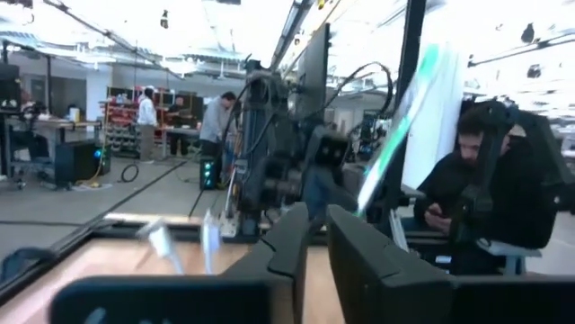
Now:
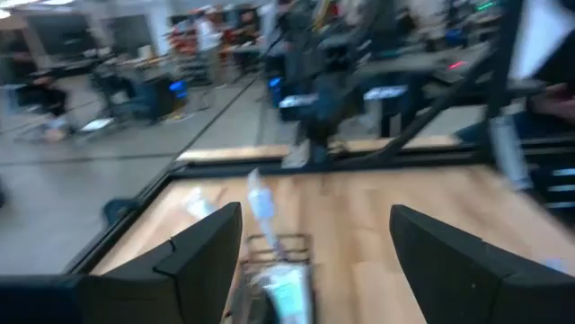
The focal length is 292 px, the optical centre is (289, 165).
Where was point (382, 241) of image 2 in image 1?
hidden
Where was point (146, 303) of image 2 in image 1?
on the gripper
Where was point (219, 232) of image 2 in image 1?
on the gripper
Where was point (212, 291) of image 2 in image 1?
on the gripper
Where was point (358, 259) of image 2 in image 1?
hidden
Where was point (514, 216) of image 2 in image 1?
hidden
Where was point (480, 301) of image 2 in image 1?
on the gripper
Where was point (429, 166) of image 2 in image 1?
hidden
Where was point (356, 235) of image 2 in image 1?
hidden
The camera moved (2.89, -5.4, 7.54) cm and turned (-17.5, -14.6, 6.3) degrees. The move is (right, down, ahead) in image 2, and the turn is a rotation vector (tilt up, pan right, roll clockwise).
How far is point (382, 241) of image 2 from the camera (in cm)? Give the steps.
Same point in image 1: hidden, so can't triangulate
Estimated depth: about 46.3 cm
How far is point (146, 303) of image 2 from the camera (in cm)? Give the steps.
Same point in image 1: it moves with the camera, so can't triangulate
Estimated depth: about 4.9 cm
